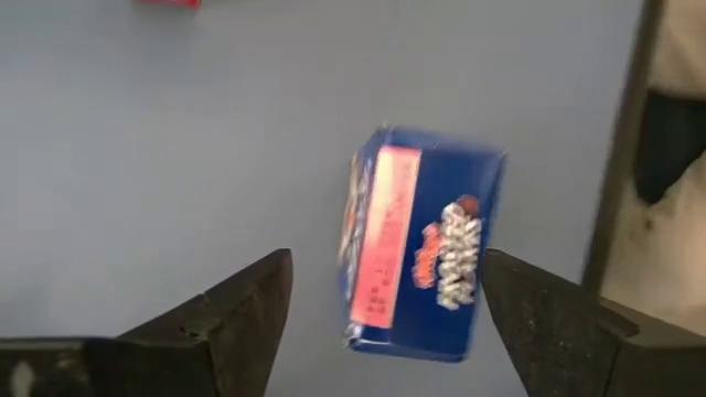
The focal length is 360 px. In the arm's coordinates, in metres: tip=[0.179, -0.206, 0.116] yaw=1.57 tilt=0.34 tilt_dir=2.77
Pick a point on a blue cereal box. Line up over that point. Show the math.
Blue cereal box: at (425, 243)
Where the gripper would land: (388, 263)
Error right in the picture ≈ 0.011 m
Error up in the picture ≈ 0.006 m
Picture right, in the arm's axes = (cos(yaw), sin(yaw)) = (cos(1.57), sin(1.57)) = (0.001, 1.000)
Picture up, in the arm's axes = (-sin(yaw), cos(yaw)) = (-1.000, 0.001)
Move = error right × picture right + error up × picture up = 0.011 × (0.001, 1.000) + 0.006 × (-1.000, 0.001) = (-0.006, 0.011) m
Goal = tip + move = (0.179, -0.206) + (-0.006, 0.011) = (0.173, -0.195) m
Distance to move = √((-0.006)² + 0.011²) = 0.013 m
Lined up before moving (within 0.02 m)? 0.013 < 0.02, so yes
